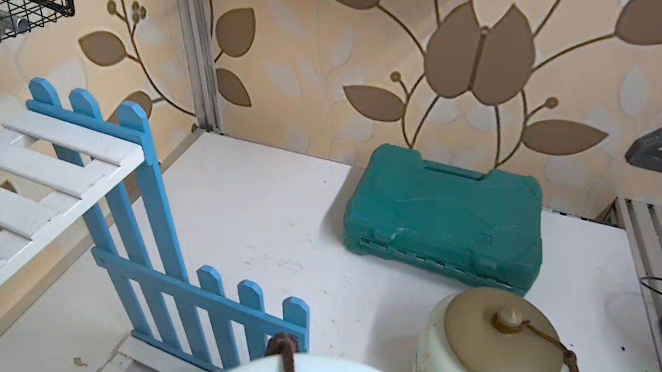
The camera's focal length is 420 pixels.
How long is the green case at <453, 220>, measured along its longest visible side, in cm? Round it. 24 centimeters
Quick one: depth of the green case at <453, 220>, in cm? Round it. 54 centimeters
